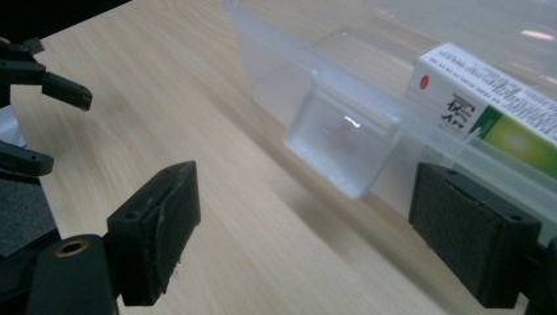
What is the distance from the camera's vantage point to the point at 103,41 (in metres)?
0.41

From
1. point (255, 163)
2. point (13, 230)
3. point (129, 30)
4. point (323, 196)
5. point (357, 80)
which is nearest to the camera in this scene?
point (357, 80)

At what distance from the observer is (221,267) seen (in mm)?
211

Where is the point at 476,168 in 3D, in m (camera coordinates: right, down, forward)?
(0.091, 0.005, 0.130)

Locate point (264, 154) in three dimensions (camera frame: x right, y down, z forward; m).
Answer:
(-0.012, -0.003, 0.267)

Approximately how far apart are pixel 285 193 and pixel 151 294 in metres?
0.18

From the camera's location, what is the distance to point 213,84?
0.33m

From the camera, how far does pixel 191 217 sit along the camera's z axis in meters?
0.09

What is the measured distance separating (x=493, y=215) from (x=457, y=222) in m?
0.01

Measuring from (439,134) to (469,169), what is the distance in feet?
0.07

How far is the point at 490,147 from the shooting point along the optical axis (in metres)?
0.16

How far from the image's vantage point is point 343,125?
17.1cm

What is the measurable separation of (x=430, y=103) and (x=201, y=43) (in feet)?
1.00

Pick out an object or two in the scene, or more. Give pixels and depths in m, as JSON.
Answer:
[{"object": "carton", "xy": [493, 112], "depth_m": 0.149}]

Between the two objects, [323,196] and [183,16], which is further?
[183,16]

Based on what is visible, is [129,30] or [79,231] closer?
[79,231]

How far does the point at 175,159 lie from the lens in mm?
273

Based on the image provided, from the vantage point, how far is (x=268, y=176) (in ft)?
0.83
